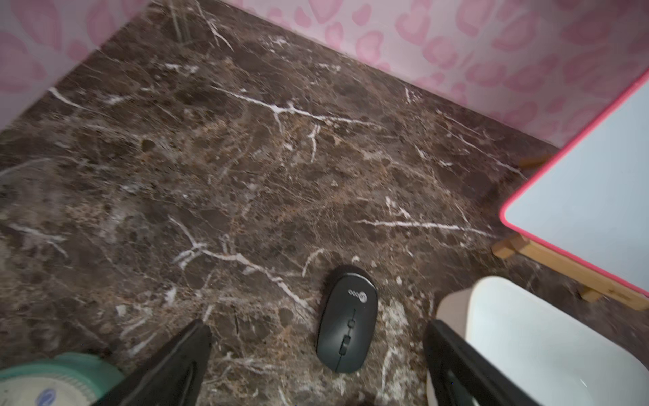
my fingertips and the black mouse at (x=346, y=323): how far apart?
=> 5.7 in.
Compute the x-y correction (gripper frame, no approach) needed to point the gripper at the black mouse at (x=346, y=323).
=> Right 1.1 in / down 4.4 in.
